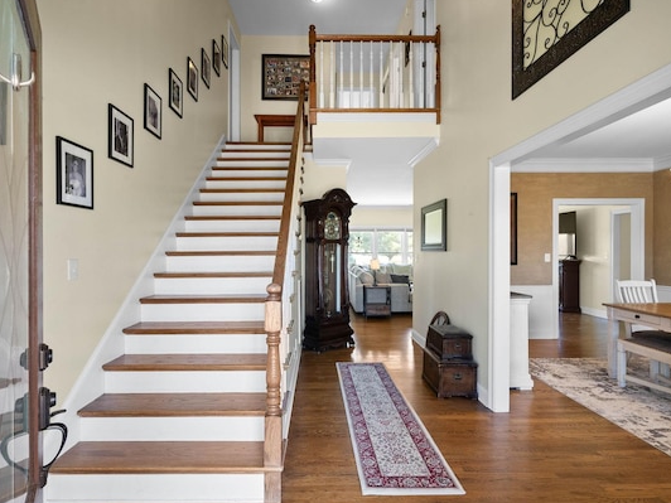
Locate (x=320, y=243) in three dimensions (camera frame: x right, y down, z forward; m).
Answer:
(-0.19, -0.10, 5.12)

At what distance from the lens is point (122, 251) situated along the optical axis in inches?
110

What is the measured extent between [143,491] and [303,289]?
3320 mm

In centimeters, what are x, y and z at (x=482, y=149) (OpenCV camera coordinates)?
(120, -83, 327)

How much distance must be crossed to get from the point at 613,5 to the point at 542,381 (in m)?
3.22

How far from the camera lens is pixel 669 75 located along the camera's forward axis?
158 cm

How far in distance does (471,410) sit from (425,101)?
3228 millimetres

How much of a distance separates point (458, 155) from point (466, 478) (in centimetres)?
272

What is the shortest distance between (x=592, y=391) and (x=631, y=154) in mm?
3577

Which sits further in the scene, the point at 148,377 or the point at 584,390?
the point at 584,390

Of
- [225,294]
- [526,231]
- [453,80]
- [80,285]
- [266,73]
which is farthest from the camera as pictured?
[266,73]

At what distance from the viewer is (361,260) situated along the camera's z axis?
39.2 ft

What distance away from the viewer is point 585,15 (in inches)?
81.3

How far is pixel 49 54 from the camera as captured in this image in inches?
78.9

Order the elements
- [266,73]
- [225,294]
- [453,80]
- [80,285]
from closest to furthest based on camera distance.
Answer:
[80,285], [225,294], [453,80], [266,73]

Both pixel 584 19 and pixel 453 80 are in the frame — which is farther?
pixel 453 80

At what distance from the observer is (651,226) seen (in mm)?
5878

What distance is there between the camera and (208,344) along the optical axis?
8.88 feet

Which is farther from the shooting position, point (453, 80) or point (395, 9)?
point (395, 9)

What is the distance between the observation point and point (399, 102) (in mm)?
4415

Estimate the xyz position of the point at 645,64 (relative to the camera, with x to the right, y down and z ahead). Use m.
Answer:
(1.30, -0.78, 1.70)

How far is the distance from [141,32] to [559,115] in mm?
3022

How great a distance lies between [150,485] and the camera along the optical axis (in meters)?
1.97
